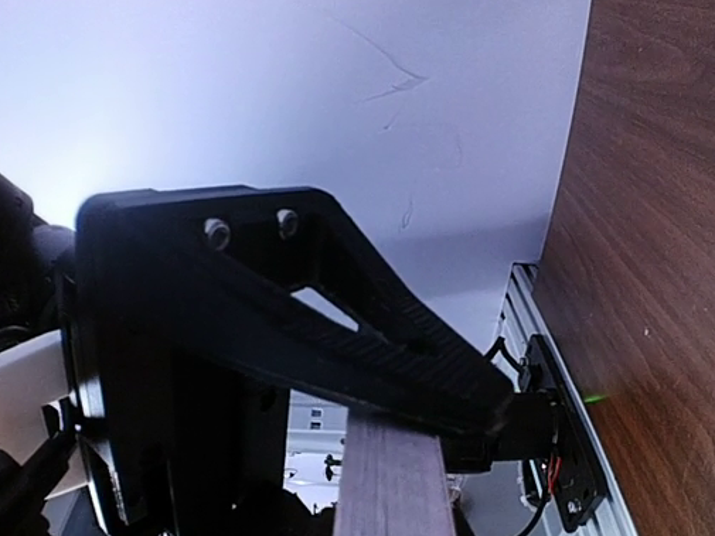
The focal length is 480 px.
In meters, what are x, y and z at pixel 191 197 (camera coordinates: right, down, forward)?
(-0.034, -0.014, 0.094)

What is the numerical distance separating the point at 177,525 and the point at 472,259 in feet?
1.594

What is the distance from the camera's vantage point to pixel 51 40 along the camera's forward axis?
0.437m

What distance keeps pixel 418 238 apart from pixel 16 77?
0.542 metres

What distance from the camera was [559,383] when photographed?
1.307 ft

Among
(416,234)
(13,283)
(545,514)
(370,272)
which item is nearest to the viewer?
(370,272)

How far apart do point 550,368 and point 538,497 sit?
0.432ft

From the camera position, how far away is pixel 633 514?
0.258 m

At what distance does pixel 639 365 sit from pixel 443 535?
0.288m

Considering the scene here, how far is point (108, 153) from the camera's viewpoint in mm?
514

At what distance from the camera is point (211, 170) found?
52.2cm

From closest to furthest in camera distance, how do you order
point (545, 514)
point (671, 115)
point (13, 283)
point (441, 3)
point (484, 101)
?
point (13, 283) → point (671, 115) → point (545, 514) → point (441, 3) → point (484, 101)

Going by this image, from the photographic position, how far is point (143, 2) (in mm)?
418

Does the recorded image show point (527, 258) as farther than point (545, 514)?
Yes

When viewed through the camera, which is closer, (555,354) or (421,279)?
(555,354)

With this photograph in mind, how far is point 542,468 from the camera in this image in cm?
40.0

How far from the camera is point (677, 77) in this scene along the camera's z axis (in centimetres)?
23.9

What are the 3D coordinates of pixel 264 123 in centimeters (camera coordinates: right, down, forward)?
(-10.1, -15.4, 49.2)

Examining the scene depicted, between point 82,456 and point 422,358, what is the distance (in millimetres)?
105

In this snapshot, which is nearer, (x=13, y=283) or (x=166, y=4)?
(x=13, y=283)

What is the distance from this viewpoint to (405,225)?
546 mm

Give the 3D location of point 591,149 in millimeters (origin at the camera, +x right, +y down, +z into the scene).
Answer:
(199, -103, 370)

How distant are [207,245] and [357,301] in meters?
0.038
